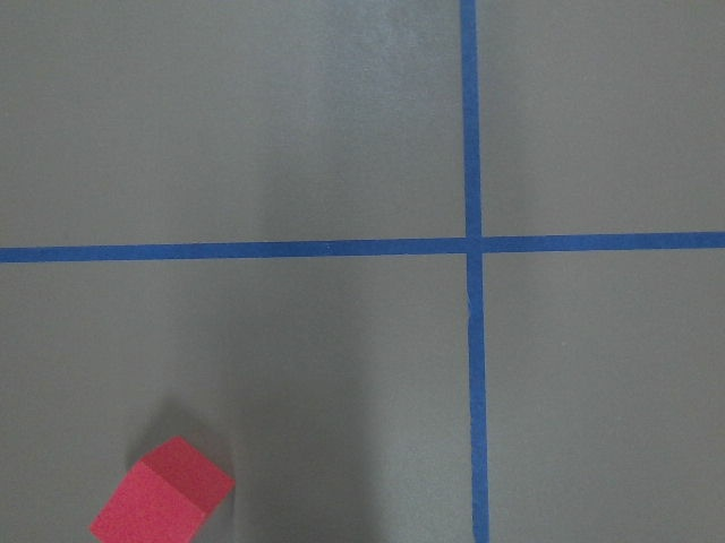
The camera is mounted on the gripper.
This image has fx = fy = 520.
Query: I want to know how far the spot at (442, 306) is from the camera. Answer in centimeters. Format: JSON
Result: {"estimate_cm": 33.1}
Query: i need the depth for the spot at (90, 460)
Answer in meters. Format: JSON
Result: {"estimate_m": 0.345}
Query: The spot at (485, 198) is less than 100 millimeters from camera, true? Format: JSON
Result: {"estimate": false}
